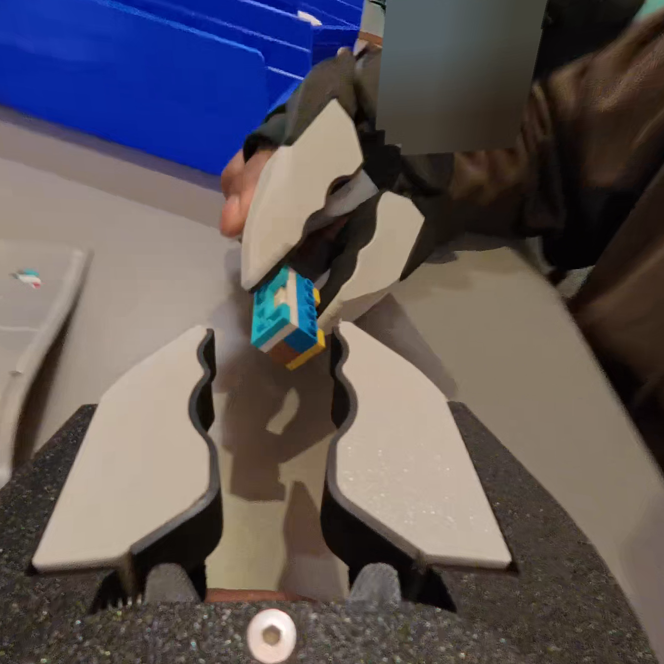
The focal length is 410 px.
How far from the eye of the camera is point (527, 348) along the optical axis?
12.50 inches

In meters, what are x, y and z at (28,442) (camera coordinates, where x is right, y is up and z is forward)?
(-0.130, -0.047, 0.154)

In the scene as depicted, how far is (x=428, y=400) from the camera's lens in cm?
9.7

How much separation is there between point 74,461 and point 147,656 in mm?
41

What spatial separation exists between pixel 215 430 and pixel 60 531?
0.432 ft

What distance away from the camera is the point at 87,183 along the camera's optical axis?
0.305m

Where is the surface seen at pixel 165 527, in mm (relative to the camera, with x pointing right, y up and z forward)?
(-27, -32, 61)

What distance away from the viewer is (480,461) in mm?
82

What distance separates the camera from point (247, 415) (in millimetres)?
200

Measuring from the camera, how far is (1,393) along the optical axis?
0.446 ft

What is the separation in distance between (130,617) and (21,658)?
12 millimetres

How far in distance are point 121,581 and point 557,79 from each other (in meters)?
0.452

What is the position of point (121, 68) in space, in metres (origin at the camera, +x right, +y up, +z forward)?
(-0.169, 0.207, 0.315)

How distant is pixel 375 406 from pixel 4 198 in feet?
1.025

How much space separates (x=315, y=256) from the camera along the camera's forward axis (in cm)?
24.2

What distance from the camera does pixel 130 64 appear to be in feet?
1.027

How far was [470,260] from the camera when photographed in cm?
39.4
